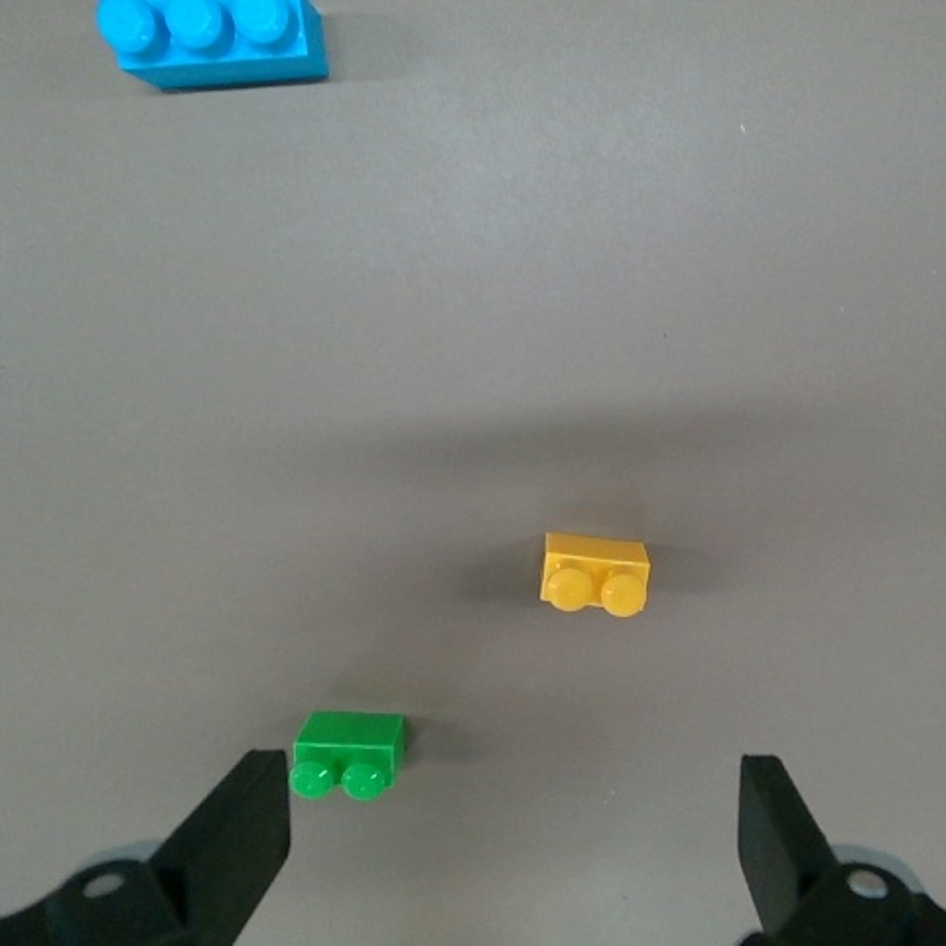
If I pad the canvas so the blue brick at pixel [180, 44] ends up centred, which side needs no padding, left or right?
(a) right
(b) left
a
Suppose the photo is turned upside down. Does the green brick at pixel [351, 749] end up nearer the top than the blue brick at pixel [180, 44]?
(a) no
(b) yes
b
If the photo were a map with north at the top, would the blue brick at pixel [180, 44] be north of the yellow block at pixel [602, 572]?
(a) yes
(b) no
a
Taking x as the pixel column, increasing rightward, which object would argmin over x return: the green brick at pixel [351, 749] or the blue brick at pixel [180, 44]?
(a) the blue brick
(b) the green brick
a
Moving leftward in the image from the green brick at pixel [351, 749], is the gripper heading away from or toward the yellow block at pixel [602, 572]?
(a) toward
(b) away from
b
